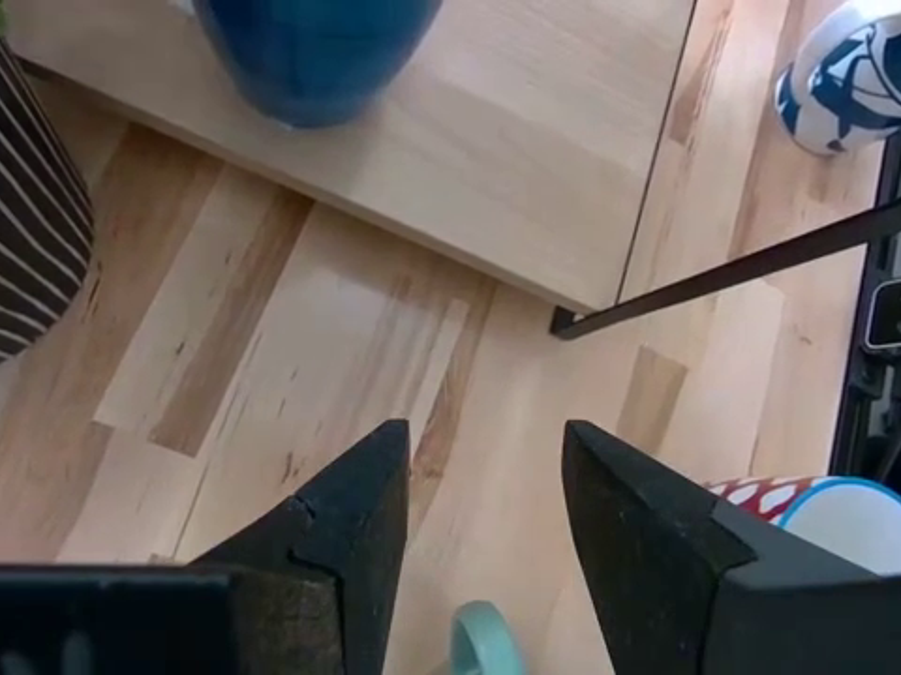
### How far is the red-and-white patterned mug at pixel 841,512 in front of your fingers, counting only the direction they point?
0.09 m.

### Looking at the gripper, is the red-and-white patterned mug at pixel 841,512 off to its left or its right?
Right.

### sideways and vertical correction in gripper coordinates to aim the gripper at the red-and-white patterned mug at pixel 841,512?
Right 0.13 m and down 0.08 m.

